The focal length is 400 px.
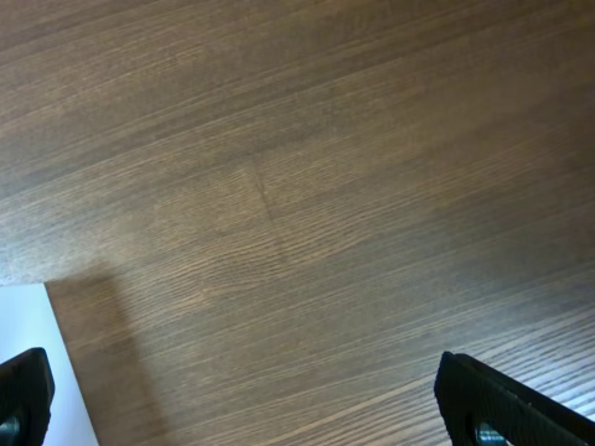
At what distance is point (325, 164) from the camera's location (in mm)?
354

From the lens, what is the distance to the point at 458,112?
36.9 cm

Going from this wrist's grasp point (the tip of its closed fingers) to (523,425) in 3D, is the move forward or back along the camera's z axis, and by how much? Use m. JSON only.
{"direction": "back", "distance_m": 0.022}

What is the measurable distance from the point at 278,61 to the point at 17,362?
1.107 ft

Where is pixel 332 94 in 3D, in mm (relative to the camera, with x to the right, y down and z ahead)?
(30, -114, 362)

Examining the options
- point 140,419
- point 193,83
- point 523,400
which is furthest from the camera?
point 193,83

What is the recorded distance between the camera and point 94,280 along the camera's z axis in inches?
12.87

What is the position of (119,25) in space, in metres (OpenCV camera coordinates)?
(-0.165, -0.184, 0.355)

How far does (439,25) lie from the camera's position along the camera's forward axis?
37.8 centimetres

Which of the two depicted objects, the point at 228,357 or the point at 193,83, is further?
the point at 193,83

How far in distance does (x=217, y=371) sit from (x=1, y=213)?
0.768 feet

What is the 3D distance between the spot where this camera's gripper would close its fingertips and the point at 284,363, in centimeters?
25.1

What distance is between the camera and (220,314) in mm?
332

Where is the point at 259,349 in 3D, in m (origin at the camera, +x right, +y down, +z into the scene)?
(-0.032, 0.105, 0.331)

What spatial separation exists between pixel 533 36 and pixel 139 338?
1.436 feet

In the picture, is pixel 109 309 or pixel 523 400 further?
pixel 109 309

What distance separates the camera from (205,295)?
0.333m

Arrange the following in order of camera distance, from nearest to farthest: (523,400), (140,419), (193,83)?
(523,400)
(140,419)
(193,83)

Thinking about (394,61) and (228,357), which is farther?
(394,61)

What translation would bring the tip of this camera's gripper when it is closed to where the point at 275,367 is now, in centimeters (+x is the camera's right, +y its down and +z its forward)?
(-0.8, 8.4, 23.7)

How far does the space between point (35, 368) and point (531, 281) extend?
14.62 inches

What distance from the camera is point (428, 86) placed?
37.0 cm

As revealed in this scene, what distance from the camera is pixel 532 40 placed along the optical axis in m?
0.382

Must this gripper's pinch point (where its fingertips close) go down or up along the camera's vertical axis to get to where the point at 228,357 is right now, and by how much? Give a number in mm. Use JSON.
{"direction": "down", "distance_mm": 77}

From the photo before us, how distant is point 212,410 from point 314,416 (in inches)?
3.26

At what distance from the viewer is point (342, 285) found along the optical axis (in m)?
0.343

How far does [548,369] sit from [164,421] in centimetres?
31.6
